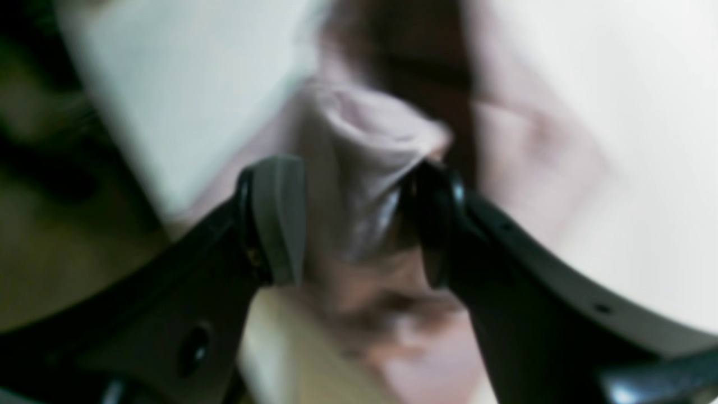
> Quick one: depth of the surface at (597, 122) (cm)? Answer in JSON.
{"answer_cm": 21.0}
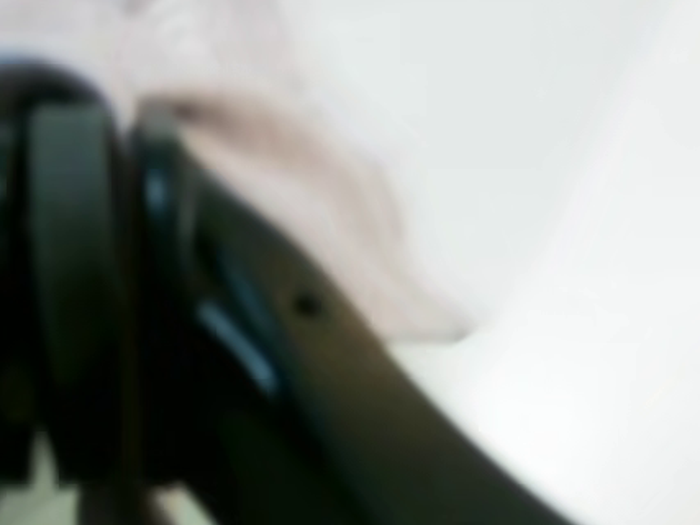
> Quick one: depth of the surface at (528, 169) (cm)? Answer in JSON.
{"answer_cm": 34.3}
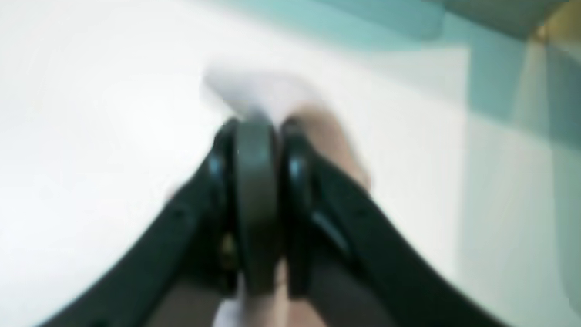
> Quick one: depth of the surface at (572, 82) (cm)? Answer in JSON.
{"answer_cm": 44.8}
